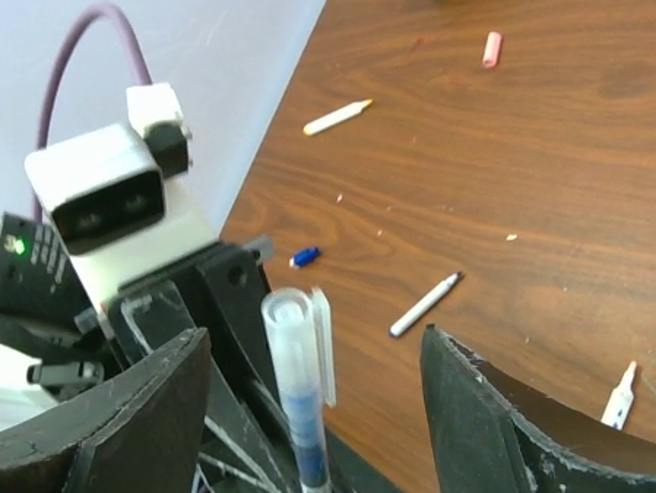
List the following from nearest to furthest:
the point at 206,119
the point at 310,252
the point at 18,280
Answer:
the point at 18,280
the point at 310,252
the point at 206,119

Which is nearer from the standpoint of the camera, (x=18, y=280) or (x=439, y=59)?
(x=18, y=280)

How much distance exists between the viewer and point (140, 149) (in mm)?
207

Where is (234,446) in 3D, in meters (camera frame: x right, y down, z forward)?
(-0.035, 0.074, 0.209)

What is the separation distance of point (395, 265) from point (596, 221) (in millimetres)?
191

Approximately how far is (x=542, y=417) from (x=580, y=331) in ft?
1.156

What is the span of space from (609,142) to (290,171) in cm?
40.9

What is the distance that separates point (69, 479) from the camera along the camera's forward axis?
0.207 ft

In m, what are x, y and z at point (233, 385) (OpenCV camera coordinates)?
(-0.038, 0.055, 0.225)

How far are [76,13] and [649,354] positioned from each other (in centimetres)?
69.7

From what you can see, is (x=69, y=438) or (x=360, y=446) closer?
(x=69, y=438)

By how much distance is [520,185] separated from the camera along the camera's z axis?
48.5cm

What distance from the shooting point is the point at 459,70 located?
58.7 cm

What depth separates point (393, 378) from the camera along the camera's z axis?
512 mm

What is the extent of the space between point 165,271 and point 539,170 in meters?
0.350

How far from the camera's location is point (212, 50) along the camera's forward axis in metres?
0.797

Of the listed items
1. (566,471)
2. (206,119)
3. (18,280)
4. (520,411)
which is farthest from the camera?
(206,119)

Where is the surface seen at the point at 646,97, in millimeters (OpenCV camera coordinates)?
(237, -111, 432)

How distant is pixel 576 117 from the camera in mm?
470

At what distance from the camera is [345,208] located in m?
0.643

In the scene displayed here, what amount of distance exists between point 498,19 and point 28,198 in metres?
0.581

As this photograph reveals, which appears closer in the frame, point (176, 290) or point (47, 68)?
point (176, 290)

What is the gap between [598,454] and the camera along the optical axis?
0.071m
